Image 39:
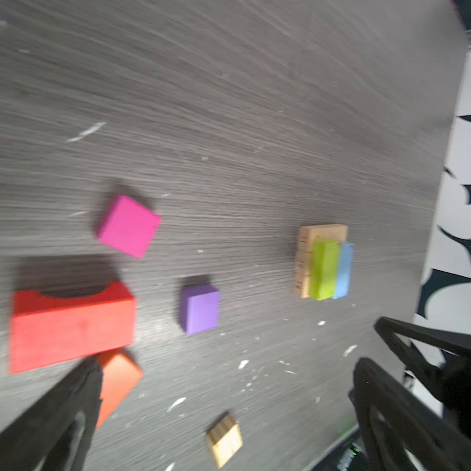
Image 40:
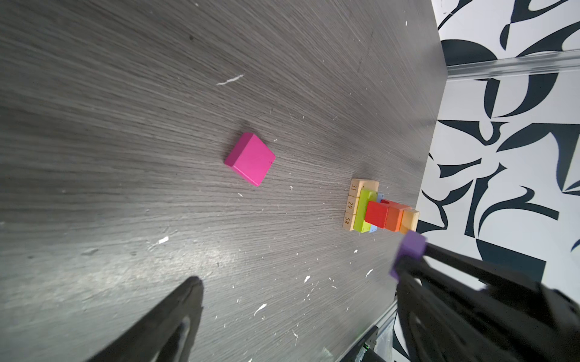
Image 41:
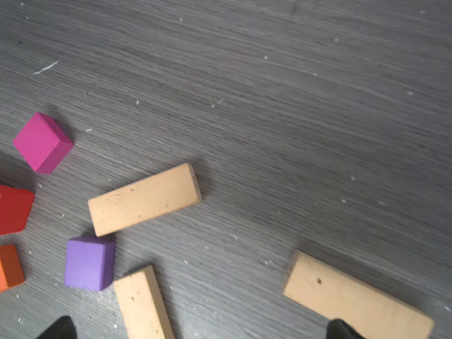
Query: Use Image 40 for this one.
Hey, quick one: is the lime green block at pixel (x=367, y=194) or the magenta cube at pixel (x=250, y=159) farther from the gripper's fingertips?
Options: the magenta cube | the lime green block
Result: the lime green block
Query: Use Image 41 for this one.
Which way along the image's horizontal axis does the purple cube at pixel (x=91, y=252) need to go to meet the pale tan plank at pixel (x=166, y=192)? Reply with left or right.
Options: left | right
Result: right
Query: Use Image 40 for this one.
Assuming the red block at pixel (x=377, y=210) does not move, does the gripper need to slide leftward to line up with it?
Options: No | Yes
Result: No
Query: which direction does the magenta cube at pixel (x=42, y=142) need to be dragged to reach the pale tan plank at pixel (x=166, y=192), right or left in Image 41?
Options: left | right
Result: right
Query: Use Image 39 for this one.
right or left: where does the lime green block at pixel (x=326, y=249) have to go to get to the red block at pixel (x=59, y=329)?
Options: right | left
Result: left
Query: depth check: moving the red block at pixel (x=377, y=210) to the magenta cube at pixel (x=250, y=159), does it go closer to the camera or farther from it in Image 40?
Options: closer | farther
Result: closer
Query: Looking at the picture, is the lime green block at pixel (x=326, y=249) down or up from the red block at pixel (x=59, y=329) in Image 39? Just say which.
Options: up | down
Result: up
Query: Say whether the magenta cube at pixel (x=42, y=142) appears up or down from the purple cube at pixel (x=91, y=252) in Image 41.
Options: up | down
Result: up
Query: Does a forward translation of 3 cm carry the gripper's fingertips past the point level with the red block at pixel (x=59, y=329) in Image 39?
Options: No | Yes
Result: No
